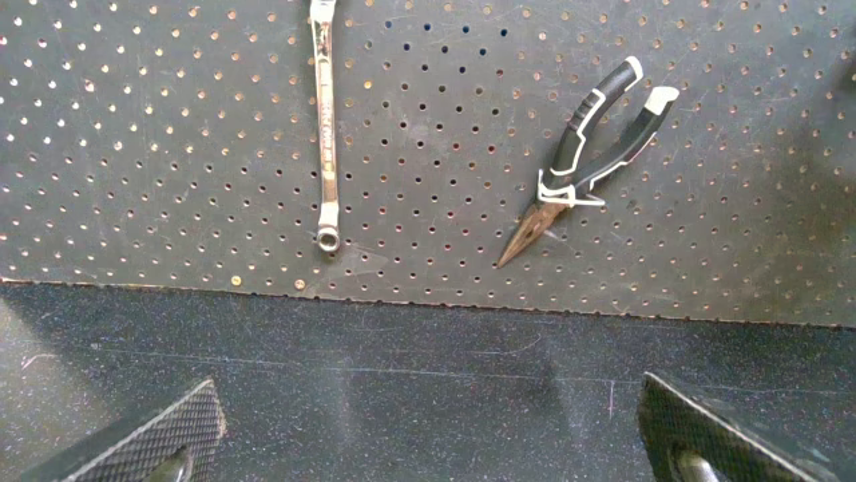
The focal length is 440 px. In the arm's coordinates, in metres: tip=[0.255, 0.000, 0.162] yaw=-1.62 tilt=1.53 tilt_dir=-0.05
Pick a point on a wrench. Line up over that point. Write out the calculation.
Wrench: pixel (324, 121)
Where the gripper would land: below the image
Error right in the image ≈ -0.081 m
Error up in the image ≈ 0.231 m
Image right, in the arm's axes = (cos(yaw), sin(yaw)) = (cos(-1.62), sin(-1.62)) = (-0.049, -0.999)
Image up, in the arm's axes = (-sin(yaw), cos(yaw)) = (0.999, -0.049)
Move = error right × image right + error up × image up = -0.081 × (-0.049, -0.999) + 0.231 × (0.999, -0.049) = (0.235, 0.070) m
Goal = tip + move = (0.255, 0.000) + (0.235, 0.070) = (0.490, 0.070) m
Distance to move = √(0.235² + 0.070²) = 0.245 m
Already lined up (within 0.02 m)? 0.245 ≥ 0.02, so no
